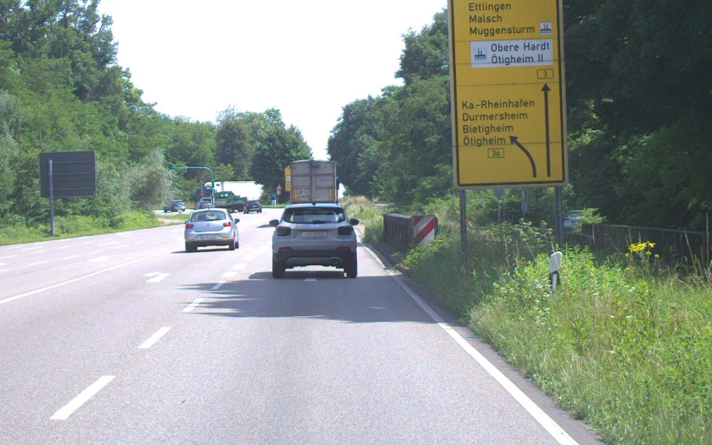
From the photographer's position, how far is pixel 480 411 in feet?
40.2

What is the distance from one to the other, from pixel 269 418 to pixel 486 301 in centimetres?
918

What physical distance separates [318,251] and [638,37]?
770cm

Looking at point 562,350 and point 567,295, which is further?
point 567,295

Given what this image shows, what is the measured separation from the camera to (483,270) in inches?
989

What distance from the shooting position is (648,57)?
27458 mm

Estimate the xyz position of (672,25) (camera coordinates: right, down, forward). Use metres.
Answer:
(5.26, -3.25, 26.86)

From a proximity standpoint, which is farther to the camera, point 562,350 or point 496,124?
point 496,124

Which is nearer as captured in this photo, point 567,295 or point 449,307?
point 567,295

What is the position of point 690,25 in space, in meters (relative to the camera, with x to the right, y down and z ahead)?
(5.60, -3.29, 27.03)

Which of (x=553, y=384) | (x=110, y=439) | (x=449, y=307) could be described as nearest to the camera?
(x=110, y=439)

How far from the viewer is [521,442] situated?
10.6 m

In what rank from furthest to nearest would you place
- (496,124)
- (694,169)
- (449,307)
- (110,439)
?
(694,169) → (496,124) → (449,307) → (110,439)

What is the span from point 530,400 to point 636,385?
152cm

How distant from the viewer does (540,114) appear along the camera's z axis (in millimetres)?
29734

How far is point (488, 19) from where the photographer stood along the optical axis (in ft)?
97.6

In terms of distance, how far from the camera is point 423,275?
32.4m

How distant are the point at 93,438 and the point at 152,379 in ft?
12.0

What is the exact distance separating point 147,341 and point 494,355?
160 inches

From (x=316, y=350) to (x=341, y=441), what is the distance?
652 cm

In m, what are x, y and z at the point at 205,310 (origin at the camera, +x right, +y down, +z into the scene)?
(-2.20, 1.27, 23.39)

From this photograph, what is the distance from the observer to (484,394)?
13.2 meters

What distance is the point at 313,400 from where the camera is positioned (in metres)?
12.8
